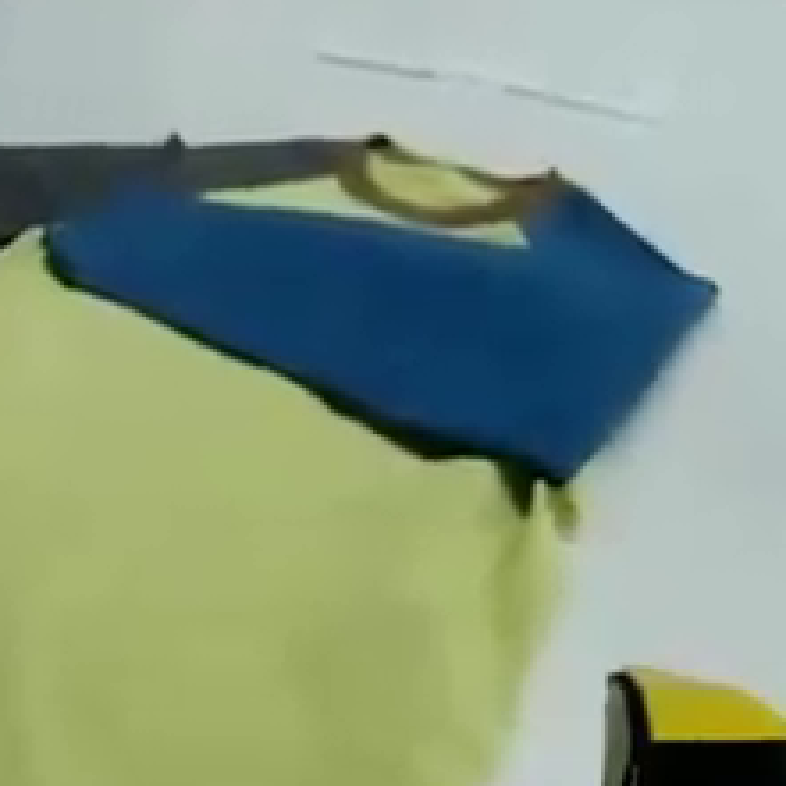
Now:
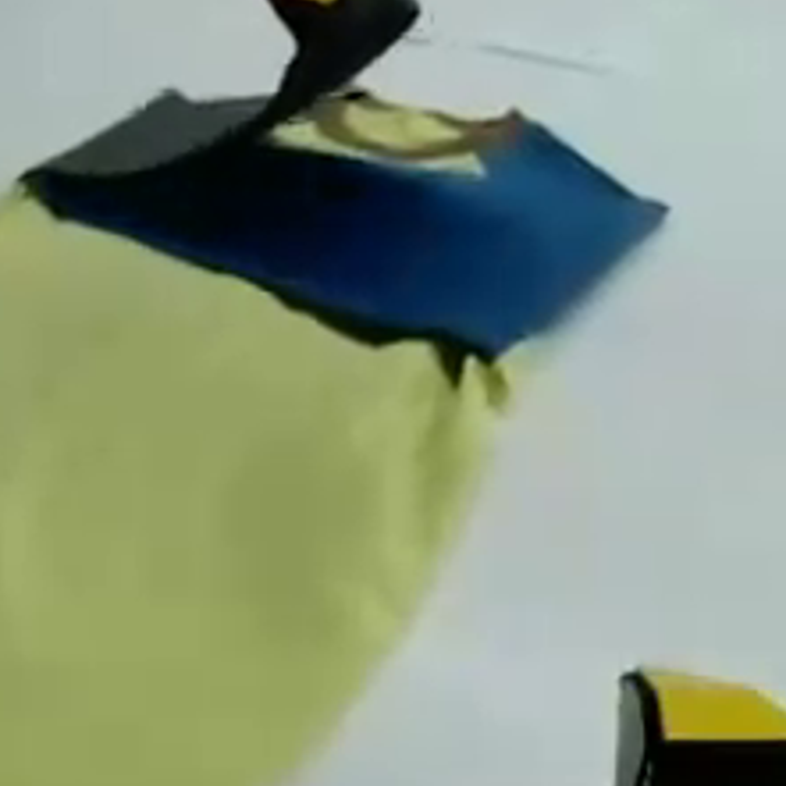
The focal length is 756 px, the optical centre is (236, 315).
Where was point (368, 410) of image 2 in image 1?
[428, 537]
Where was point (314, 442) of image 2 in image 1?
[373, 576]
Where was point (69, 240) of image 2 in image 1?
[80, 310]
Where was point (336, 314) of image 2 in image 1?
[384, 420]
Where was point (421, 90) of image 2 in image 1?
[447, 140]
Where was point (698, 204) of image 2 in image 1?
[744, 272]
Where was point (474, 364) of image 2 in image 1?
[543, 489]
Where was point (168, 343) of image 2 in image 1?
[201, 448]
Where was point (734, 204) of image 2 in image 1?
[780, 280]
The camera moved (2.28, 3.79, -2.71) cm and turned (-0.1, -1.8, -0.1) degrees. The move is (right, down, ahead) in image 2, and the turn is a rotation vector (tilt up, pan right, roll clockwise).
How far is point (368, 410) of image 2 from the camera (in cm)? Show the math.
Match in image 1: (428, 537)
Lens distortion: too large to triangulate
Depth by eye ≈ 25.0 cm
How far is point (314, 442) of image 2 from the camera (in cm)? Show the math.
Match in image 1: (373, 576)
Lens distortion: too large to triangulate
Depth by eye ≈ 24.5 cm
